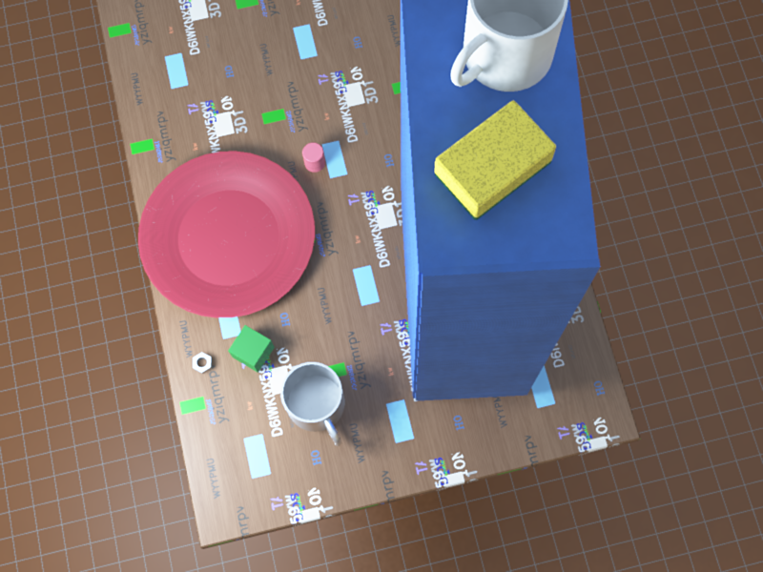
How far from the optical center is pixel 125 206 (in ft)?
7.63

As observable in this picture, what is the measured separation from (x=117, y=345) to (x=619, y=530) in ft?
3.51

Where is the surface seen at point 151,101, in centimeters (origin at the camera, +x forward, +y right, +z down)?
(173.2, -36.6, -29.3)

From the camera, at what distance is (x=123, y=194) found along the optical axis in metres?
2.33

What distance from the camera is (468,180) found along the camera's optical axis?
0.98 m

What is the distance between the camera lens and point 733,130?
7.710 feet

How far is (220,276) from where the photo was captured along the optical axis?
164.2 cm

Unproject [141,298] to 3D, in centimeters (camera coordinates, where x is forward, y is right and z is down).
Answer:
(226.7, -49.8, 2.7)

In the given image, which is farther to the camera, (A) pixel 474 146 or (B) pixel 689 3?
(B) pixel 689 3

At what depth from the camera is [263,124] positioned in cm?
171.7

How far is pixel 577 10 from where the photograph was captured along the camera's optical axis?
2440 millimetres

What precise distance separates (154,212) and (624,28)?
1260 millimetres

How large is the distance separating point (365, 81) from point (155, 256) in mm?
433

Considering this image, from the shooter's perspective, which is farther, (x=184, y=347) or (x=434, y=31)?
(x=184, y=347)

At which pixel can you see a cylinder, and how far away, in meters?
(314, 157), 1.653 meters

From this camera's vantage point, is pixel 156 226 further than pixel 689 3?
No

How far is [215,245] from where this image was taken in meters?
1.66

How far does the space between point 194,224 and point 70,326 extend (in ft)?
2.32
